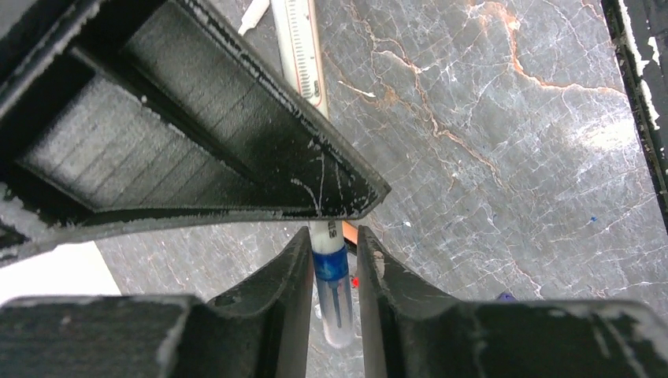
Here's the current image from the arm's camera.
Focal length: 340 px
distance from camera to the surface at (254, 190)? Report lengths in mm. Use a full sentence. The surface at (254, 190) sits 91 mm from the camera.
Depth to the surface at (265, 79), please. Report lengths in mm. Use a full sentence. The range from the camera to the surface at (265, 79) is 80 mm.
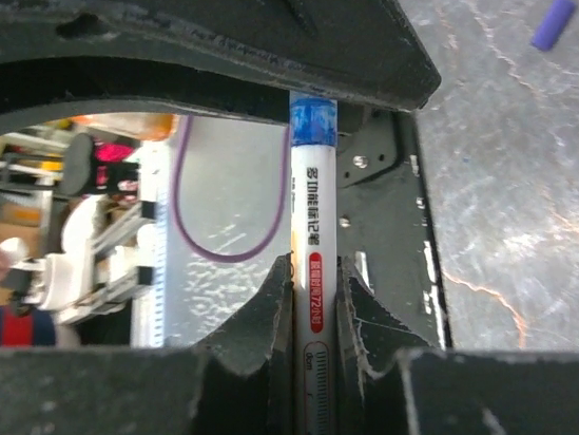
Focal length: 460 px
distance from camera to the surface at (97, 159)? Report lengths in mm. Use a full sentence. The surface at (97, 159) sits 2289 mm from the camera.
Depth to the surface at (97, 3), please. Report lengths in mm. Use a full sentence. The range from the camera to the surface at (97, 3) is 72 mm.
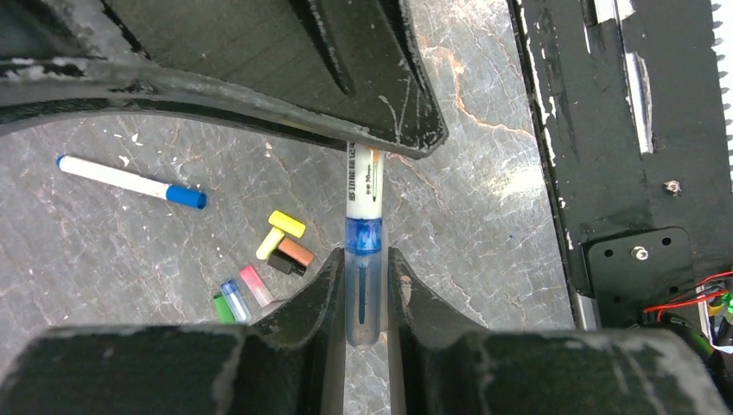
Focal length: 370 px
distance from camera to the surface at (338, 105)? Report lengths in mm. Use a full sentence. The surface at (338, 105) sits 93 mm from the camera.
Depth to the surface at (281, 367), please. Report lengths in mm. Use a full sentence. The range from the camera to the surface at (281, 367) is 45 mm.
